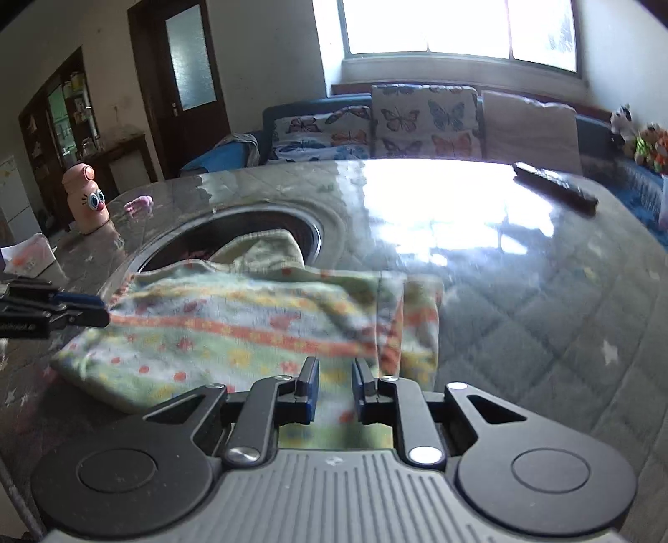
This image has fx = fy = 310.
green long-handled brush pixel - No green long-handled brush visible
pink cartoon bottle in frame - YES
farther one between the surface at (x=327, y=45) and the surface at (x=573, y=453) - The surface at (x=327, y=45)
